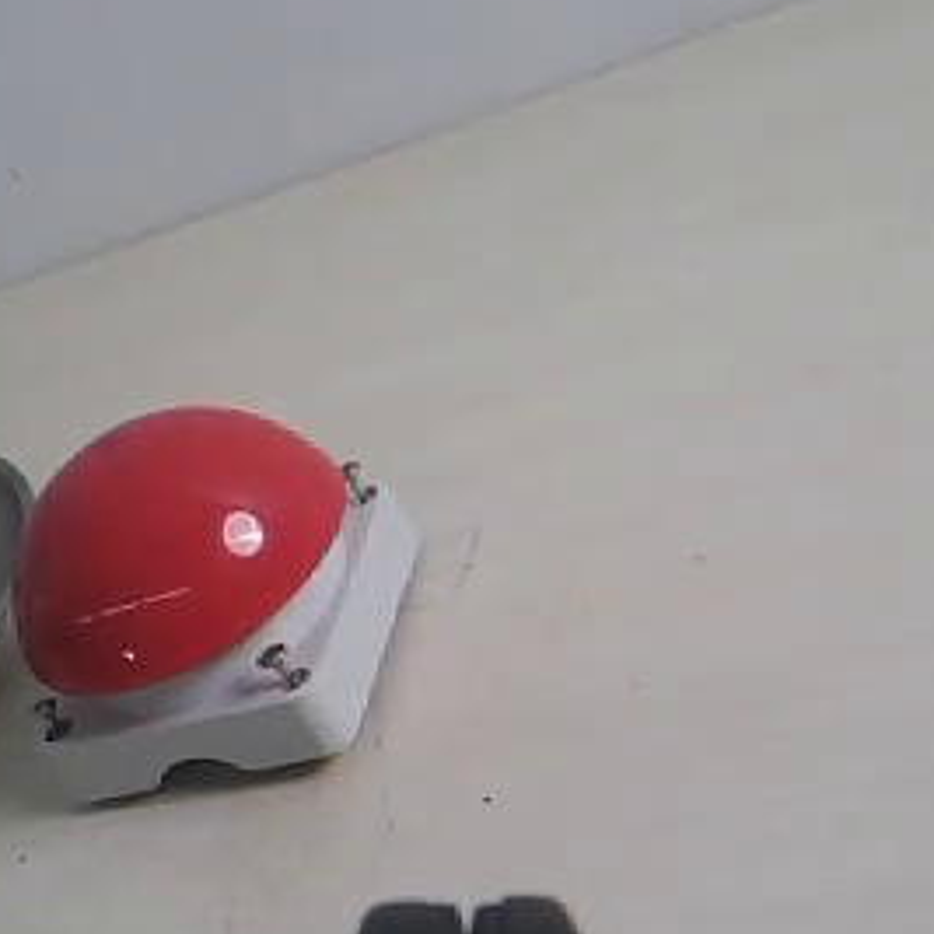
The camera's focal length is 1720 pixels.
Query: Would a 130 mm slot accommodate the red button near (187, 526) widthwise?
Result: yes
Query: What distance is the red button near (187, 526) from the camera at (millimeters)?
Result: 409
